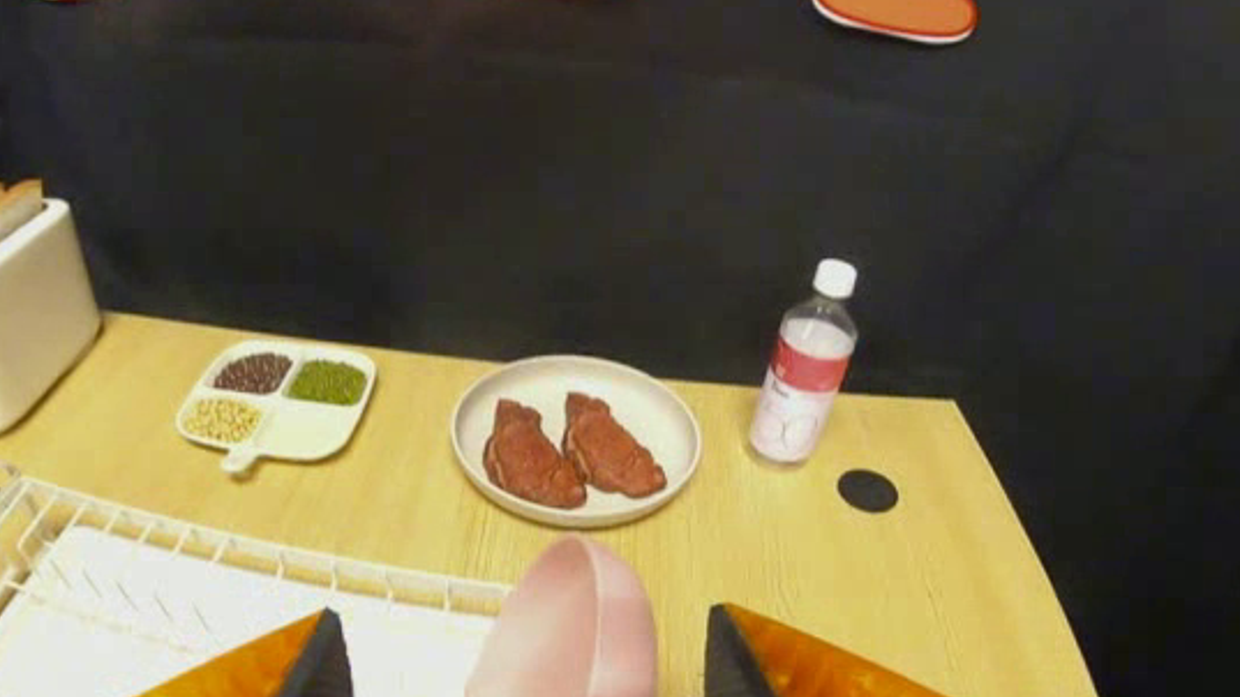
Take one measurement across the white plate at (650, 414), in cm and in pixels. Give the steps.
Real span ≈ 18.7 cm
Edges: (453, 441), (700, 441)
Span in pixels = 700 − 453 = 247 px
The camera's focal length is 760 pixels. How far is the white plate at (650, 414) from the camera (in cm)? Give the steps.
Depth = focal length × real span ÷ span in pixels = 760 × 18.7 ÷ 247 = 57.5 cm
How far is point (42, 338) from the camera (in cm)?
55.4
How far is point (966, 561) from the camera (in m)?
0.450
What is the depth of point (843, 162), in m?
0.588
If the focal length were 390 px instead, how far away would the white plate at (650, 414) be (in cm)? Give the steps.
Depth = focal length × real span ÷ span in pixels = 390 × 18.7 ÷ 247 = 29.5 cm
